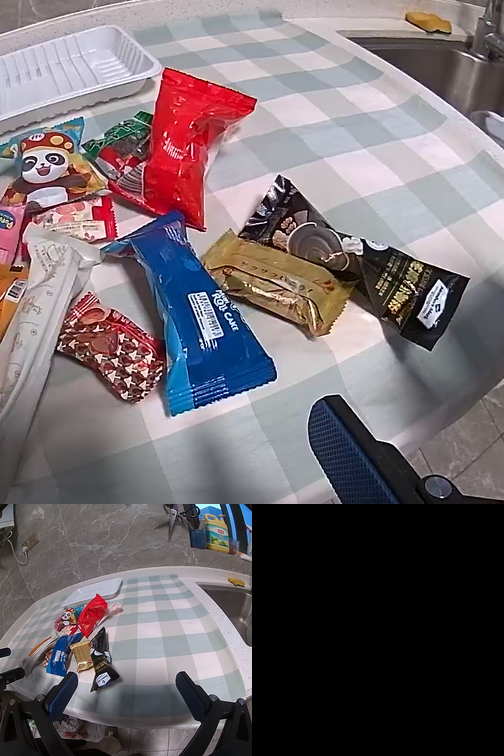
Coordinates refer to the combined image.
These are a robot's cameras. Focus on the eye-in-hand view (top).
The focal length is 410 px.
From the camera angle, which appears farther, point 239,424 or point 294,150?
point 294,150

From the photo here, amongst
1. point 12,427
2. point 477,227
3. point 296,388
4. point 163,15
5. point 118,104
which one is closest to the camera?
point 12,427

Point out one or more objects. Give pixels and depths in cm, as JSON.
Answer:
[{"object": "white tray", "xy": [33, 86], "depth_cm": 53.7}]

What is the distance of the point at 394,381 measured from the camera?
26.6 cm

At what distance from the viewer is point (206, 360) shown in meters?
0.236

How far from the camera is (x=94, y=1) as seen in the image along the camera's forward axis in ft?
1.870

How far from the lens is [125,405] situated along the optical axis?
9.15 inches

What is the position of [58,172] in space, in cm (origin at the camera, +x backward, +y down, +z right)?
(-32.5, -7.3, -16.4)

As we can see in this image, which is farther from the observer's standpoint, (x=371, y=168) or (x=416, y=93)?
(x=416, y=93)

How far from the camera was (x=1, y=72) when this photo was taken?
0.537 m

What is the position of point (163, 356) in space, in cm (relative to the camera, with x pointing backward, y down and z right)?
(-25.1, 6.7, -5.5)

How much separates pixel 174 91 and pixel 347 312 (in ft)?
0.790

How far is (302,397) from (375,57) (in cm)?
61.5

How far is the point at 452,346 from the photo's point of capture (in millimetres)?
290

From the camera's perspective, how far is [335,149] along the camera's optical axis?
0.441m

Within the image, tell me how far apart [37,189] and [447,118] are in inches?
21.02

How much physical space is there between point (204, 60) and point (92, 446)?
21.72 inches

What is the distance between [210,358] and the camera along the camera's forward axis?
23.7 cm
